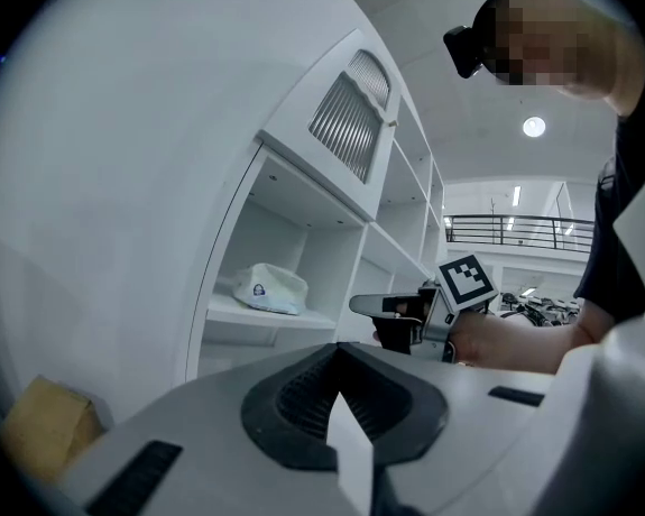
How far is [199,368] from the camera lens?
338 millimetres

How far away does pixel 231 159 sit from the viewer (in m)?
0.20

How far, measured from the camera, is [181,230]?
17.1 cm

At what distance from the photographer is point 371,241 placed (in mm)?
523

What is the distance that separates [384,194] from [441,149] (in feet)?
16.38

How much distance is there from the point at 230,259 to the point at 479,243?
16.437 feet

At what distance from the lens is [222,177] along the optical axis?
0.19 meters

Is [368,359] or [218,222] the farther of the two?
[218,222]

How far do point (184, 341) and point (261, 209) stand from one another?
370mm

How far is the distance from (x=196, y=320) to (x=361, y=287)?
71.1 cm

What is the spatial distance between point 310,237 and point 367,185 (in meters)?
0.25

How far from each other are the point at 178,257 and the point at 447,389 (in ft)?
0.85

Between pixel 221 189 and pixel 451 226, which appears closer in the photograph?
pixel 221 189

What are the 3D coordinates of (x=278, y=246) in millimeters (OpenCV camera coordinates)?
(-130, -35, 497)

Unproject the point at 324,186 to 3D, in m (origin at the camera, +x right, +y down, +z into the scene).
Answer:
(0.003, -0.131, 0.296)

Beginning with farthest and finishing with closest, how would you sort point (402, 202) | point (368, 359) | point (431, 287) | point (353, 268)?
point (402, 202)
point (353, 268)
point (431, 287)
point (368, 359)

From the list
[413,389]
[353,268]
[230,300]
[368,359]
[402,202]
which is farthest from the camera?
[402,202]

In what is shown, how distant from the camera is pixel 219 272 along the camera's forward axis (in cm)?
40.1

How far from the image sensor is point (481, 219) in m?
3.51

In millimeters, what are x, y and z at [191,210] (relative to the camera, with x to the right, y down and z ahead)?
(-160, -57, 175)

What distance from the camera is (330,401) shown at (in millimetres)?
90

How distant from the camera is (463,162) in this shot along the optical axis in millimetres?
3480
